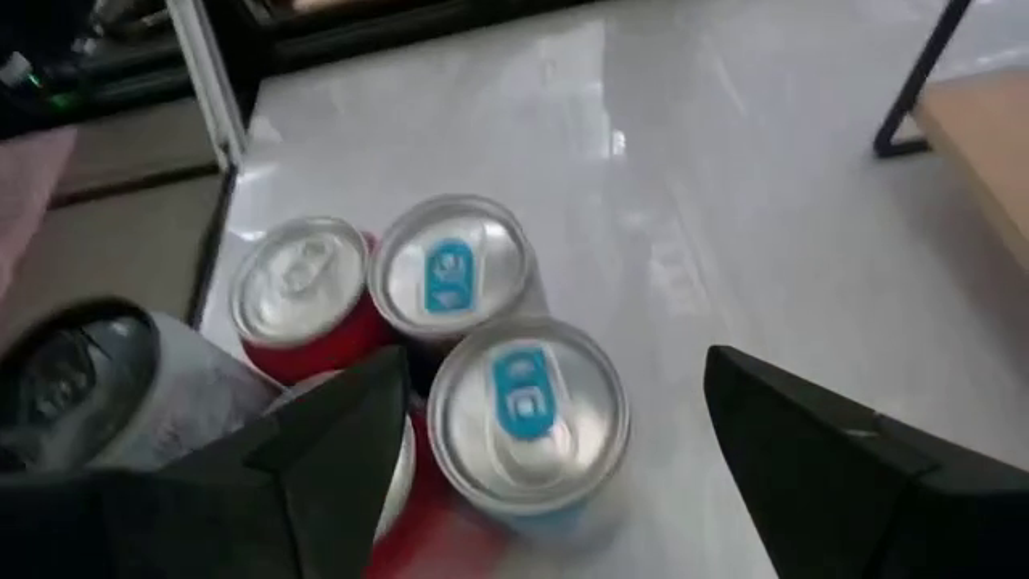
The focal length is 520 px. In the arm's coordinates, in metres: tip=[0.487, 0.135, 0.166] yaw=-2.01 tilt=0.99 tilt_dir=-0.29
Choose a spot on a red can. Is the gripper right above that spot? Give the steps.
Red can: at (299, 282)
Where the gripper would land: (575, 421)
Gap right in the picture ≈ -0.093 m
Gap up in the picture ≈ 0.059 m
Picture right, in the arm's axes = (cos(yaw), sin(yaw)) = (cos(-2.01), sin(-2.01)) = (-0.425, -0.905)
Picture up, in the arm's axes = (-sin(yaw), cos(yaw)) = (0.905, -0.425)
Move = gap right × picture right + gap up × picture up = -0.093 × (-0.425, -0.905) + 0.059 × (0.905, -0.425) = (0.093, 0.059) m
New position = tip + move = (0.487, 0.135) + (0.093, 0.059) = (0.580, 0.194) m
Length of the move = √(0.093² + 0.059²) = 0.110 m
Lined up (within 0.02 m)? 0.110 ≥ 0.02, so no
